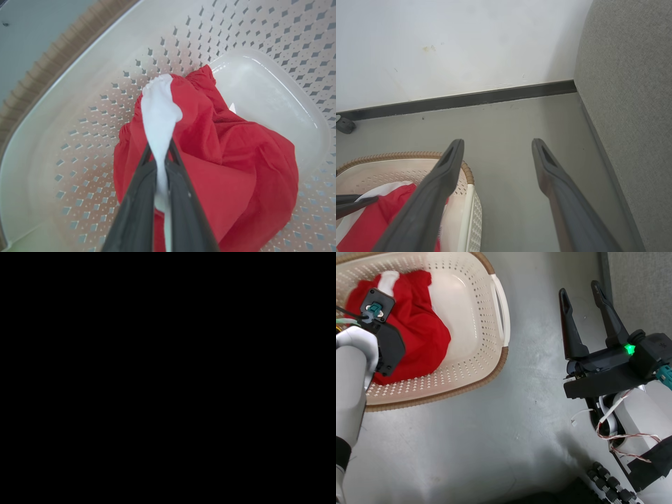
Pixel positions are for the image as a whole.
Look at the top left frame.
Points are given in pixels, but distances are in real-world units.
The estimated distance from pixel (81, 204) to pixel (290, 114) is 0.26m.
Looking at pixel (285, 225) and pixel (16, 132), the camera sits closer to pixel (16, 132).
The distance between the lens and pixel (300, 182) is 0.18m.
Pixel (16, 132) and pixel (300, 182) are 0.26m apart.
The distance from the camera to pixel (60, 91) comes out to 0.11m.
